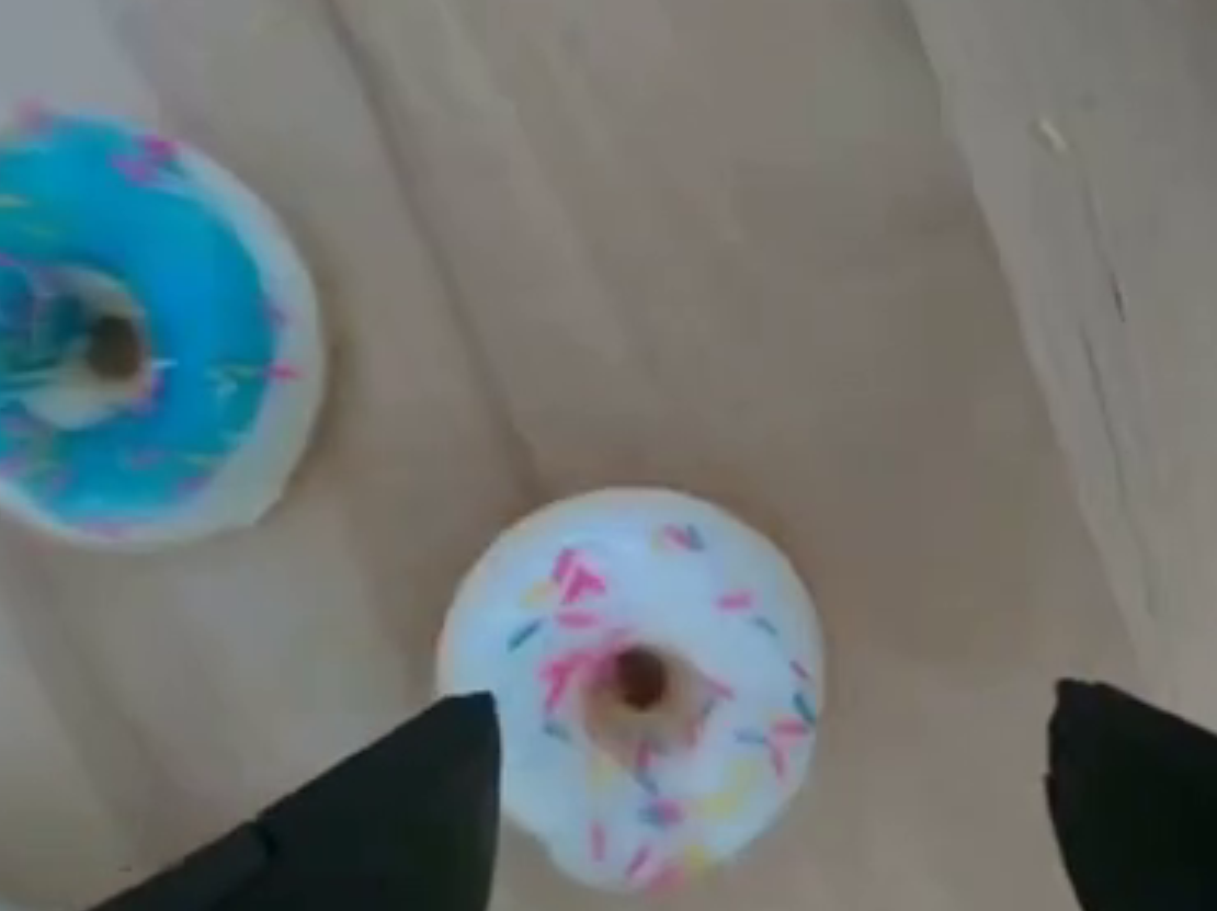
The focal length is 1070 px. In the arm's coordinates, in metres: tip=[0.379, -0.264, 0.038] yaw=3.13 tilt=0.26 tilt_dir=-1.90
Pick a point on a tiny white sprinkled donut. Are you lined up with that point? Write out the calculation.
Tiny white sprinkled donut: at (633, 689)
Going straight down, the gripper lands at: (741, 673)
Error right in the picture ≈ -0.013 m
Error up in the picture ≈ -0.003 m
Picture right, in the arm's axes = (cos(yaw), sin(yaw)) = (cos(3.13), sin(3.13)) = (-1.000, 0.012)
Picture up, in the arm's axes = (-sin(yaw), cos(yaw)) = (-0.012, -1.000)
Move = error right * picture right + error up * picture up = -0.013 * (-1.000, 0.012) + (-0.003) * (-0.012, -1.000) = (0.013, 0.003) m
Goal = tip + move = (0.379, -0.264) + (0.013, 0.003) = (0.392, -0.261) m
Distance to move = sqrt(0.013^2 + 0.003^2) = 0.013 m
Lined up (within 0.02 m)? 0.013 < 0.02, so yes
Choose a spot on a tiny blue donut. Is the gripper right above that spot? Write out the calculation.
Tiny blue donut: at (103, 330)
Going straight down, the gripper lands at: (741, 673)
Error right in the picture ≈ -0.076 m
Error up in the picture ≈ 0.041 m
Picture right, in the arm's axes = (cos(yaw), sin(yaw)) = (cos(3.13), sin(3.13)) = (-1.000, 0.012)
Picture up, in the arm's axes = (-sin(yaw), cos(yaw)) = (-0.012, -1.000)
Move = error right * picture right + error up * picture up = -0.076 * (-1.000, 0.012) + 0.041 * (-0.012, -1.000) = (0.076, -0.042) m
Goal = tip + move = (0.379, -0.264) + (0.076, -0.042) = (0.455, -0.306) m
Distance to move = sqrt(0.076^2 + (-0.042)^2) = 0.087 m
Lined up (within 0.02 m)? 0.087 >= 0.02, so no
